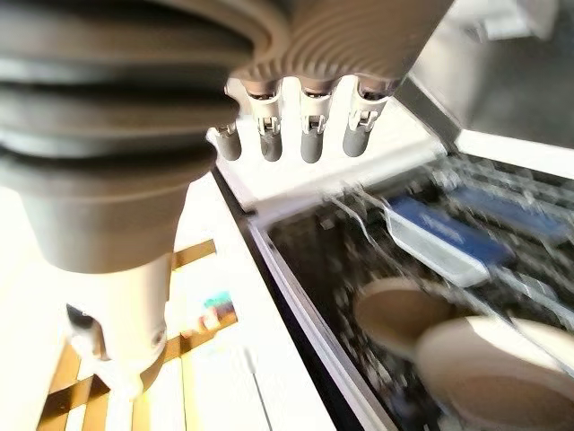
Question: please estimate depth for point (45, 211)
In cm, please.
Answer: Approx. 6.7 cm

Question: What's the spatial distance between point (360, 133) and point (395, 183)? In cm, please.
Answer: Approx. 46.9 cm

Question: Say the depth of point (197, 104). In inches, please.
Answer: Approx. 2.4 in

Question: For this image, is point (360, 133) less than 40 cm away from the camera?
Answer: Yes

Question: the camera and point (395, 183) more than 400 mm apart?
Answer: Yes

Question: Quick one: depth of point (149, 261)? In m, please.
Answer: Approx. 0.089 m

